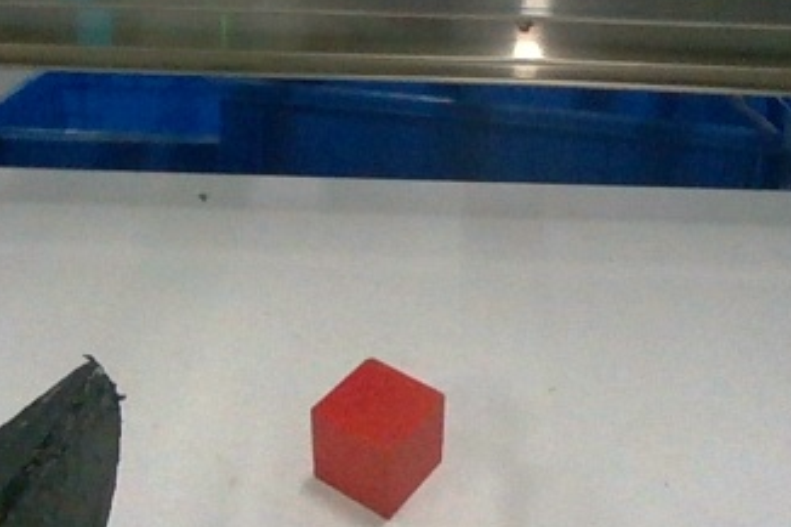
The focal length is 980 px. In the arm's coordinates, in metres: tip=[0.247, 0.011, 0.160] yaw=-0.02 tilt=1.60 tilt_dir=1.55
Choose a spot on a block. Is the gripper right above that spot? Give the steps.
Block: at (377, 435)
Where the gripper would land: below the image
Offset right in the image ≈ -0.028 m
Offset up in the image ≈ 0.173 m
Image right, in the arm's axes = (cos(yaw), sin(yaw)) = (cos(-0.02), sin(-0.02)) = (1.000, -0.020)
Image up, in the arm's axes = (-sin(yaw), cos(yaw)) = (0.020, 1.000)
Move = offset right × image right + offset up × image up = -0.028 × (1.000, -0.020) + 0.173 × (0.020, 1.000) = (-0.025, 0.174) m
Goal = tip + move = (0.247, 0.011) + (-0.025, 0.174) = (0.222, 0.185) m
Length of the move = √((-0.025)² + 0.174²) = 0.176 m
Lined up (within 0.02 m)? 0.176 ≥ 0.02, so no
